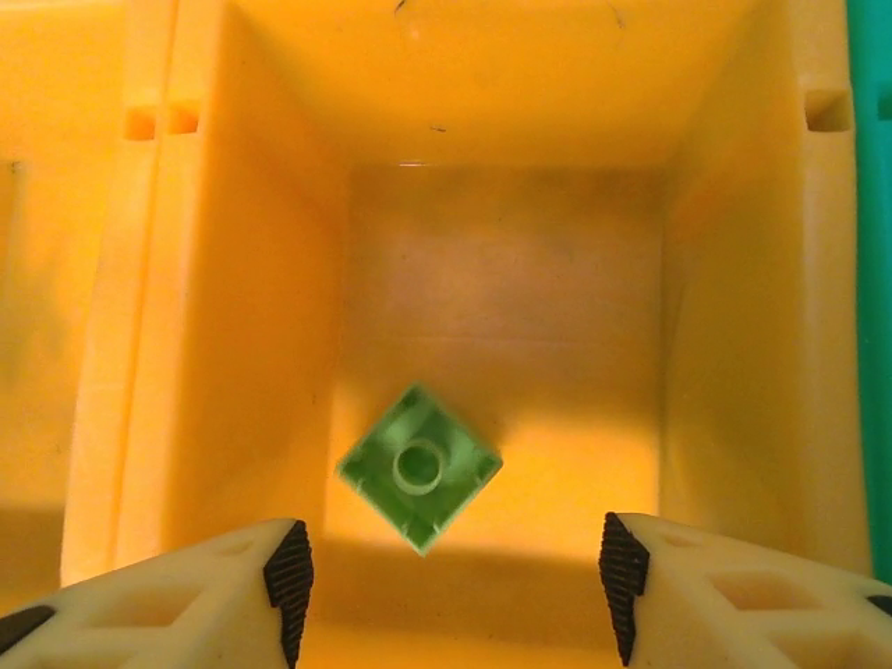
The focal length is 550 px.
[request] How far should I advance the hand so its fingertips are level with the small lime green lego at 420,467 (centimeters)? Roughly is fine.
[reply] 4 cm
